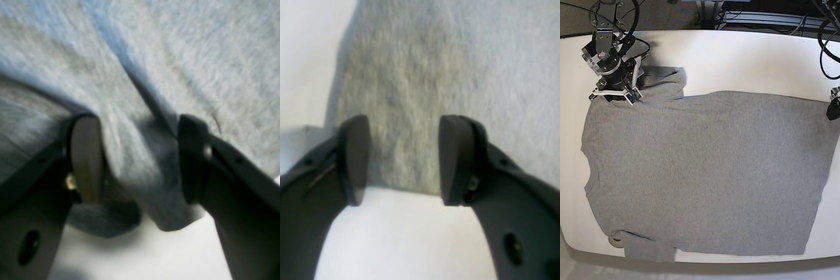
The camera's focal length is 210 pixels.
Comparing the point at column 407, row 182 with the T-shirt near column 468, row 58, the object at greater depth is the T-shirt near column 468, row 58.
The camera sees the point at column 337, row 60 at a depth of 13.7 centimetres.
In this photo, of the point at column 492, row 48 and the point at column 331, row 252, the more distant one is the point at column 492, row 48.
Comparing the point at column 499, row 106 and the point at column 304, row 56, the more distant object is the point at column 499, row 106.
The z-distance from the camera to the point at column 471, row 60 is 18.8 centimetres.
